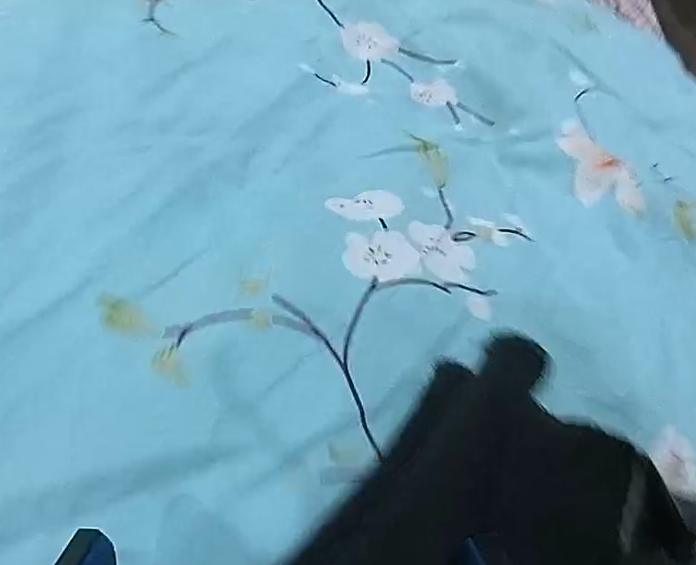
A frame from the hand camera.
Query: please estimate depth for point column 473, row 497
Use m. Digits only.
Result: 0.158
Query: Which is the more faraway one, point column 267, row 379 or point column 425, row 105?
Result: point column 425, row 105
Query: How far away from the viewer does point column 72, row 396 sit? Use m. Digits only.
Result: 0.145
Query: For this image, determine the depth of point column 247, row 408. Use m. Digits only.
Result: 0.160
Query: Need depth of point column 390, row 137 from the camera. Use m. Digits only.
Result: 0.241
